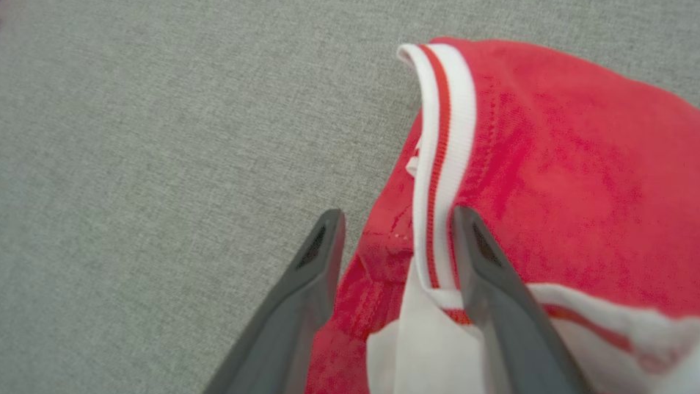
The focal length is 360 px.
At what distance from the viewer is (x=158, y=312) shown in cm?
15.9

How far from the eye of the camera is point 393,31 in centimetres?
16.6

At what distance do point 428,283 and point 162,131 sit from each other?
151mm

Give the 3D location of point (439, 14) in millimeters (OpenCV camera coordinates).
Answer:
(41, -85, 163)

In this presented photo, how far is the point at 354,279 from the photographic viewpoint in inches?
5.11

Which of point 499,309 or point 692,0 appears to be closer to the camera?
point 499,309

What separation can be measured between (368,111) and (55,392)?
0.187m

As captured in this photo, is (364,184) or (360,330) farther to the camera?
(364,184)

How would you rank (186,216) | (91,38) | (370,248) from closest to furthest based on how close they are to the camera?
(370,248) → (186,216) → (91,38)

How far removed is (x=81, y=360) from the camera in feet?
0.549

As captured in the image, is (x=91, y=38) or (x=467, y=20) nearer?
(x=467, y=20)

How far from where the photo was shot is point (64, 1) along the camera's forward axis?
0.828 ft

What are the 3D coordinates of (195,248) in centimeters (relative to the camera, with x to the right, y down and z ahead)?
(-6.5, 2.2, 16.0)

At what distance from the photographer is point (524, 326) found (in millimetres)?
71

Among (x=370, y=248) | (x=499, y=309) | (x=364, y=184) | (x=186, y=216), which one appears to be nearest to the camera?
(x=499, y=309)

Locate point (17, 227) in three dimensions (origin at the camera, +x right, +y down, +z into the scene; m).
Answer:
(-0.173, 0.016, 0.199)

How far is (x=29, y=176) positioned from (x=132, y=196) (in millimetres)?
77

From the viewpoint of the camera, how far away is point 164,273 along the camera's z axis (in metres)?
0.162

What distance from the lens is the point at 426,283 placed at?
4.11 inches

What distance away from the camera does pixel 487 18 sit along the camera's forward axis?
0.510ft

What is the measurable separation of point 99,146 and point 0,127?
0.295ft

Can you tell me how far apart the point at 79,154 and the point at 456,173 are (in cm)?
19.6
